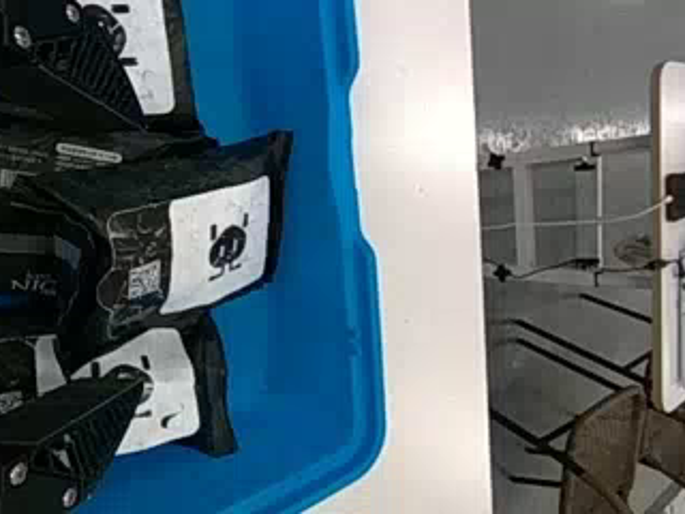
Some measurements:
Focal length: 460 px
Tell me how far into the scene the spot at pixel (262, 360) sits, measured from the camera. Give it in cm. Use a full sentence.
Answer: The distance from the camera to the spot at pixel (262, 360) is 28.4 cm.
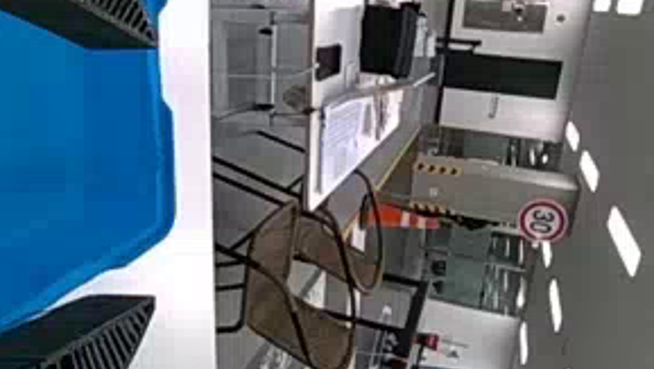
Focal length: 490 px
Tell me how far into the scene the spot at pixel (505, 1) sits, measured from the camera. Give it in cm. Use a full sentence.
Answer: The distance from the camera to the spot at pixel (505, 1) is 857.6 cm.
